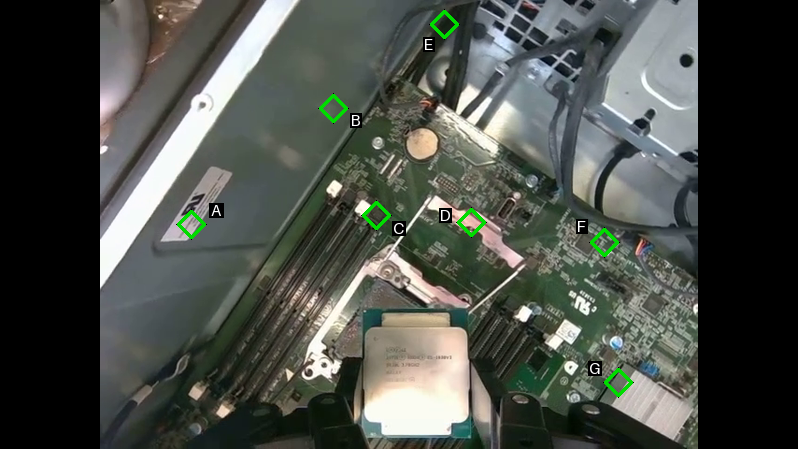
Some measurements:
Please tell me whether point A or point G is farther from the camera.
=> point G
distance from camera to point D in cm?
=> 23.6
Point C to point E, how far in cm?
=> 14.3
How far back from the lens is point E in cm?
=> 25.3
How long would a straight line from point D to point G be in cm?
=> 13.6
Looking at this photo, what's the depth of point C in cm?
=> 21.9
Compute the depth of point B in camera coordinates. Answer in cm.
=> 18.5
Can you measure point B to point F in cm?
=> 18.6
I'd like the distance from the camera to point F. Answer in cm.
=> 23.7
